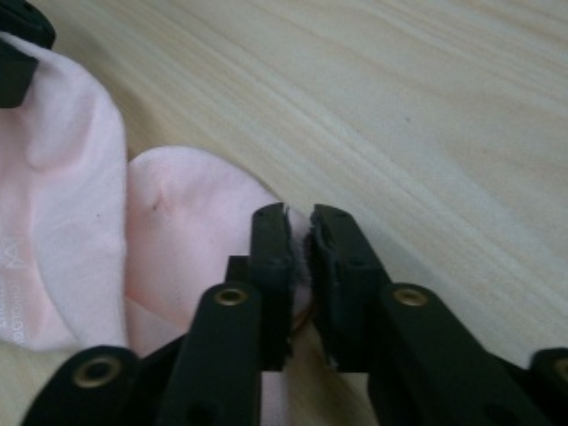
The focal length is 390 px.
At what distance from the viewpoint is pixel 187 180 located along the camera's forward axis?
0.103 metres

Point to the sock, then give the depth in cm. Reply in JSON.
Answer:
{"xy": [68, 220], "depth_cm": 10.1}

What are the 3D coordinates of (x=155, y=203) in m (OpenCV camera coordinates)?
(-0.035, -0.003, 0.103)

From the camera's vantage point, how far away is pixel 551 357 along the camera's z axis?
0.192 feet

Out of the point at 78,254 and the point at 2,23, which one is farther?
the point at 2,23

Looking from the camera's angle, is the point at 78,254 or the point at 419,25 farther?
the point at 419,25

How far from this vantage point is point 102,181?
10.4 centimetres

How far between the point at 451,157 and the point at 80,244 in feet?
0.357

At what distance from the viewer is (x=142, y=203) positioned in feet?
0.337

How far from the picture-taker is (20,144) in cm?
11.8

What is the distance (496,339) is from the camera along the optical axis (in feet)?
0.334

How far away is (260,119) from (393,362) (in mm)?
96

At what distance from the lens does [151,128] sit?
0.141 meters

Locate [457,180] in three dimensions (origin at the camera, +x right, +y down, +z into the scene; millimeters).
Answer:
(51, -10, 117)

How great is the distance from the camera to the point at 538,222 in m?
0.110

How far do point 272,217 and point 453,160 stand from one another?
65 millimetres

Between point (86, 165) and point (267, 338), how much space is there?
7.6 cm

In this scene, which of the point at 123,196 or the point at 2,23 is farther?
the point at 2,23
